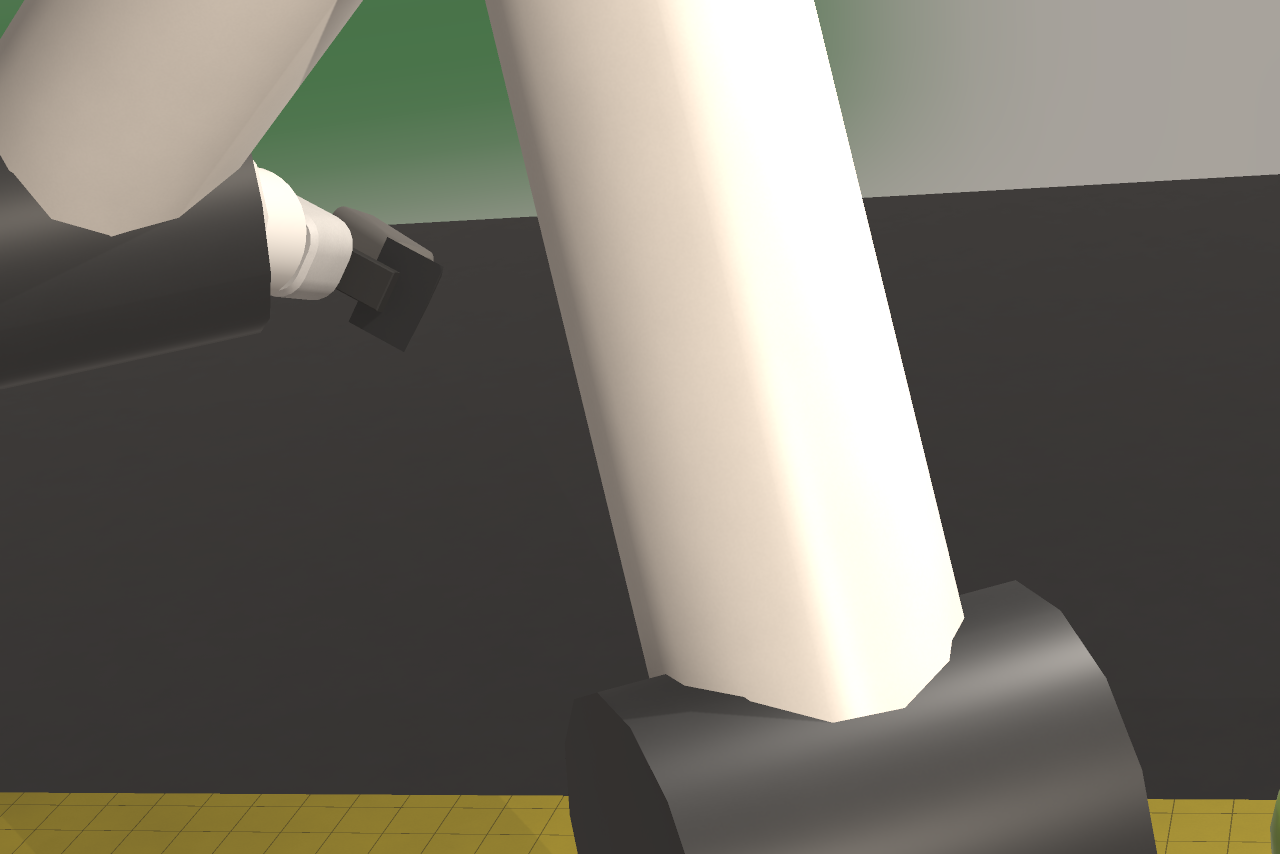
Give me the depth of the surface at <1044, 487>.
It's 3.91 meters away.
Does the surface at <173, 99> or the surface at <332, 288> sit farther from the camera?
The surface at <332, 288> is farther.
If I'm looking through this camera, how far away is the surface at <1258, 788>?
I'd say 2.97 meters.
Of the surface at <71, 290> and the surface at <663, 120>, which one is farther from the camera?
The more distant is the surface at <71, 290>.
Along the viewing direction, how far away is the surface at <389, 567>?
It's 3.94 meters away.
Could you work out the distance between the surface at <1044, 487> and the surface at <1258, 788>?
Around 0.99 meters, point to point.
